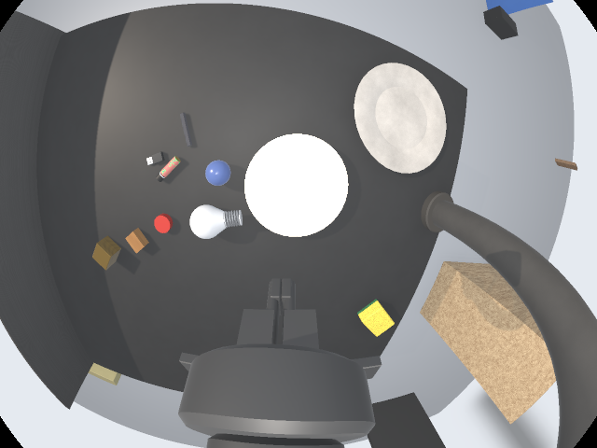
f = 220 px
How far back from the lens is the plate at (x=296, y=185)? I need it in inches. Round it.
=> It's 14 in away.
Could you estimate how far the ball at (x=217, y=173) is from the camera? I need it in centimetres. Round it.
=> Maybe 30 cm.
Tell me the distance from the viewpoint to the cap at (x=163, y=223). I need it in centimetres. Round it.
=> The depth is 33 cm.
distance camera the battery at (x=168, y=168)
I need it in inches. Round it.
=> It's about 12 in away.
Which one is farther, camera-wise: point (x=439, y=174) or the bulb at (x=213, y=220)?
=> Point (x=439, y=174).
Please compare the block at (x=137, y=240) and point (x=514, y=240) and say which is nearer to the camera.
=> Point (x=514, y=240) is the nearer one.
